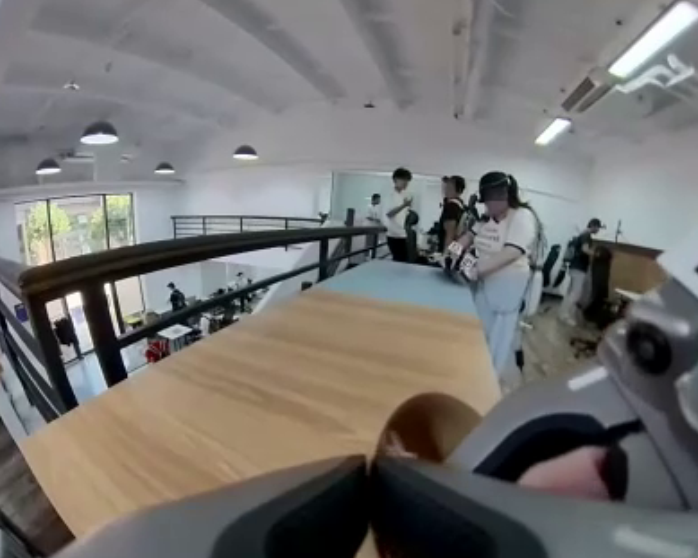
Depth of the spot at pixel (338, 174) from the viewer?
5.994 meters.
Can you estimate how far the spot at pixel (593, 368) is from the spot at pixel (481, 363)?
0.696 meters.
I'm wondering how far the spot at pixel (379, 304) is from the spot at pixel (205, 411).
0.838 meters.
